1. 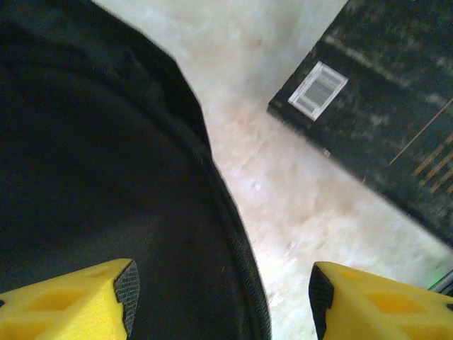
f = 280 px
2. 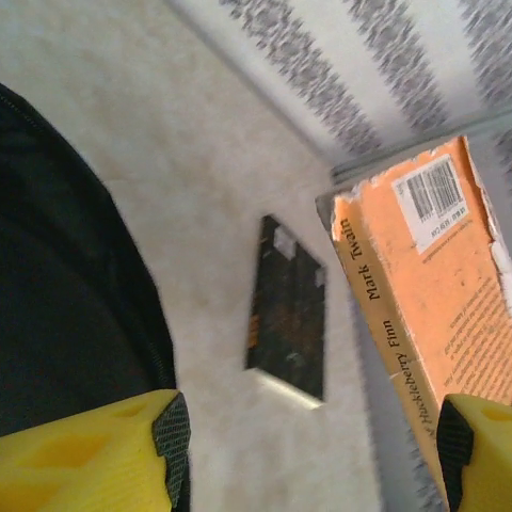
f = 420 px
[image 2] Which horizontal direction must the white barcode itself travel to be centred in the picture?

left

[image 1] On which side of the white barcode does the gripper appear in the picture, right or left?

left

